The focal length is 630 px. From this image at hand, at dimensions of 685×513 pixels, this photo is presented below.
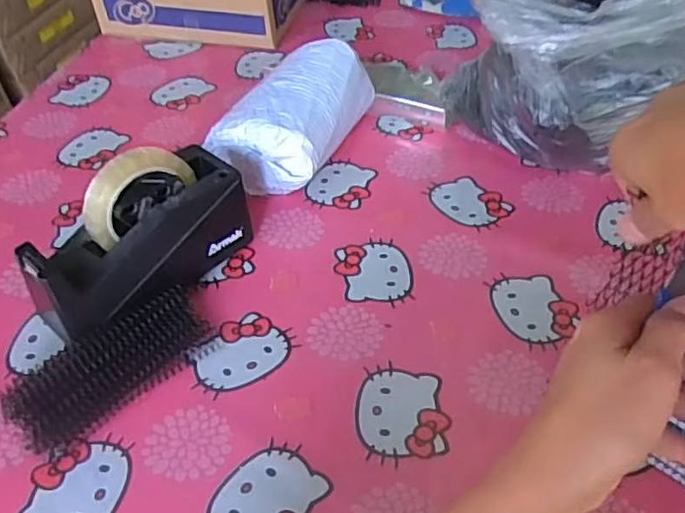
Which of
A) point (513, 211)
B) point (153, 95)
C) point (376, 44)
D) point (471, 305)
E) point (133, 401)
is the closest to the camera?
point (133, 401)

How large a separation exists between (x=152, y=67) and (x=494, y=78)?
529mm

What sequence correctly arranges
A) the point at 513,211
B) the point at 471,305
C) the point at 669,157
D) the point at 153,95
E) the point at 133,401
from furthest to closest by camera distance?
the point at 153,95 → the point at 513,211 → the point at 471,305 → the point at 133,401 → the point at 669,157

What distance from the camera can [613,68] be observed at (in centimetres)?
61.7

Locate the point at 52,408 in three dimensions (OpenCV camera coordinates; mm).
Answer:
(-230, 121, 505)

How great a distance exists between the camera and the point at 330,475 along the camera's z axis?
1.550 ft

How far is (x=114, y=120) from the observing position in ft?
2.787

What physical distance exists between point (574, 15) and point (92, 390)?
0.536 m

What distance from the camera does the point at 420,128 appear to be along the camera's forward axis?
79.9cm

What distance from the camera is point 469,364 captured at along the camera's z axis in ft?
1.768

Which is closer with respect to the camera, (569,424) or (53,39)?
(569,424)

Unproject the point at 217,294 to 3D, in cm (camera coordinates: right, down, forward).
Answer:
(-12.0, 3.7, 60.9)

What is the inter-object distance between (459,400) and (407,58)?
59.9 cm

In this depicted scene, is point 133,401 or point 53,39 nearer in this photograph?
point 133,401

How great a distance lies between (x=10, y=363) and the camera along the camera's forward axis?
1.845 feet

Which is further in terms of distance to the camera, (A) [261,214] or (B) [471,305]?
(A) [261,214]

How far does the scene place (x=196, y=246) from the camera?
0.597m

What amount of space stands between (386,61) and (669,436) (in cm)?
73.7

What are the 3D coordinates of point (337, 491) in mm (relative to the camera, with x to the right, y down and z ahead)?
(-4, 174, 464)

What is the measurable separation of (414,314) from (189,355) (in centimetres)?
20.7

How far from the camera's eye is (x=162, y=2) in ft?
3.188

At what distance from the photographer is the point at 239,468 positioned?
0.480 m

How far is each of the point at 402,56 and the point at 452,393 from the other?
60.0 cm
